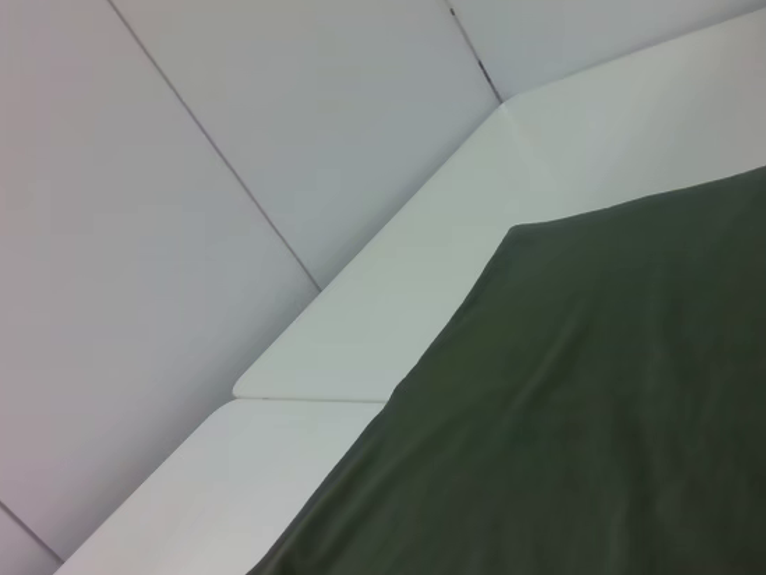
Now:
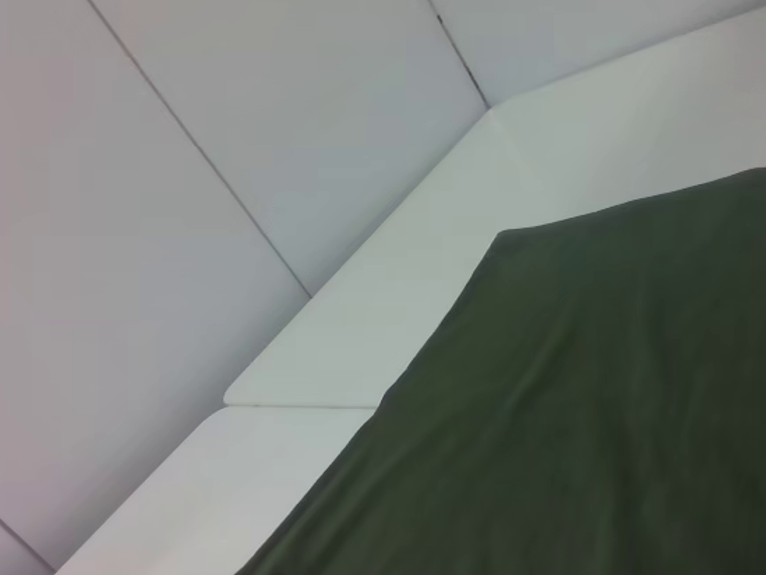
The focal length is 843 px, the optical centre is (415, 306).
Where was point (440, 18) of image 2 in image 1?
[452, 12]
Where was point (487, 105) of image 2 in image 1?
[499, 99]
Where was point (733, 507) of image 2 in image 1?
[750, 506]
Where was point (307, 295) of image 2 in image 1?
[317, 288]
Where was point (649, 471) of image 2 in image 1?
[664, 468]
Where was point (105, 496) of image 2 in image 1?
[113, 487]
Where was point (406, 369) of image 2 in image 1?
[417, 363]
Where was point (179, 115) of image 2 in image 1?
[190, 106]
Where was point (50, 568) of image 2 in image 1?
[58, 558]
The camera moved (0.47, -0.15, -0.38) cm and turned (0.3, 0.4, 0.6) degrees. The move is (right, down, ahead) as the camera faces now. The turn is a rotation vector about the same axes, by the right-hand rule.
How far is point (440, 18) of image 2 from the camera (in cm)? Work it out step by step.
In image 1: (452, 12)
Lens distortion: small
Without the rotation = (452, 12) rotated by (-0.3, -0.4, -0.6) degrees = (443, 17)
Shift in x = 443 − 440 = 3 px, too small to triangulate
Depth ≈ 107.2 cm
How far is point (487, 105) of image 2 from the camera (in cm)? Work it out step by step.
In image 1: (499, 99)
Lens distortion: small
Without the rotation = (499, 99) rotated by (-0.3, -0.4, -0.6) degrees = (491, 103)
Shift in x = 491 − 487 = 4 px, too small to triangulate
Depth ≈ 114.6 cm
